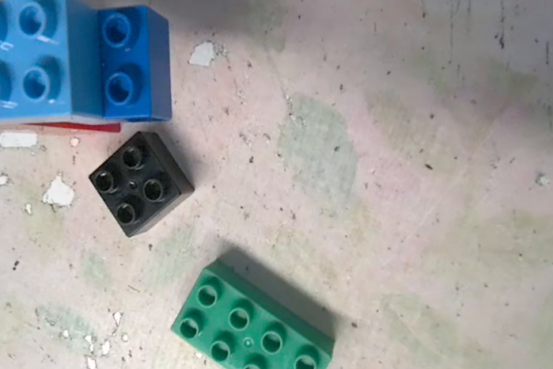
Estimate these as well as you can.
[request] Looking at this photo, which side of the dark blue brick at [133, 58] holds the green long brick at [250, 351], right or left?
[reply] right
[request] Suppose a gust pushed the black square brick at [139, 182] rightward in the camera's view. Would that bring it nearer to the green long brick at [250, 351] side to side?
[reply] yes
